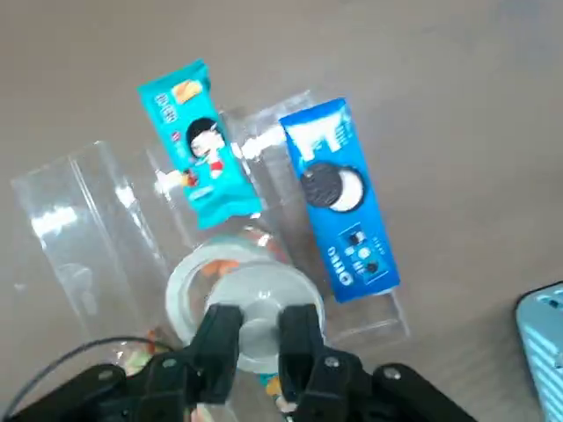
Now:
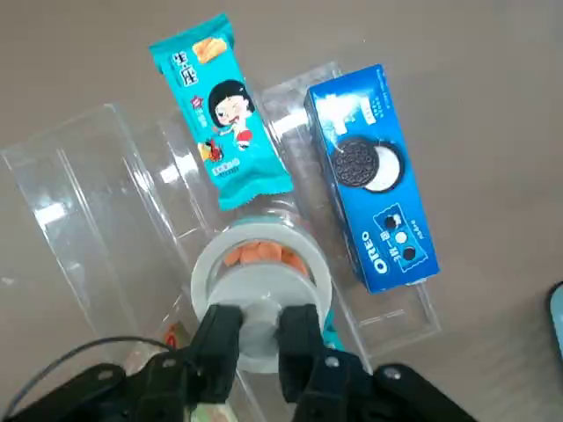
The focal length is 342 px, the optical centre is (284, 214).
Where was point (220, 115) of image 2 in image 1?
[195, 148]
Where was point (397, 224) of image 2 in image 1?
[360, 241]
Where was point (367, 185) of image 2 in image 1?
[332, 206]
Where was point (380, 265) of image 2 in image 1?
[345, 278]
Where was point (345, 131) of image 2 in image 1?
[312, 157]
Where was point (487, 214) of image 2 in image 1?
[456, 229]
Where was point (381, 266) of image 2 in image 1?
[345, 279]
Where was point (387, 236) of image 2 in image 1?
[351, 252]
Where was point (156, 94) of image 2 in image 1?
[149, 119]
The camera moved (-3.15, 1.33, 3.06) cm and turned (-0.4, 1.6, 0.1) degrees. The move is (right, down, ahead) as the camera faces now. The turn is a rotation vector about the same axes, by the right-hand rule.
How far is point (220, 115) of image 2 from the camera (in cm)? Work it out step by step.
In image 1: (195, 148)
Lens distortion: small
Corrected for the turn = (195, 148) rotated by (0.4, -1.6, -0.1) degrees = (184, 145)
Disparity in x = 184 - 220 = -36 px
Pixels from centre = 184 - 284 = -100 px
Depth = (focal length * move right - pixels from centre * move ahead) / disparity = (342 * (-3.15) - (-100) * 3.06) / (-36) = (-1077.3 - (-306)) / (-36) = -771.3 / (-36) = 21.4 cm
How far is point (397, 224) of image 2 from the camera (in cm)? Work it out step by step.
In image 1: (360, 241)
Lens distortion: small
Corrected for the turn = (360, 241) rotated by (0.4, -1.6, -0.1) degrees = (350, 238)
Disparity in x = 350 - 397 = -47 px
Pixels from centre = 350 - 284 = 66 px
Depth = (focal length * move right - pixels from centre * move ahead) / disparity = (342 * (-3.15) - 66 * 3.06) / (-47) = (-1077.3 - 201.96) / (-47) = -1279.26 / (-47) = 27.2 cm
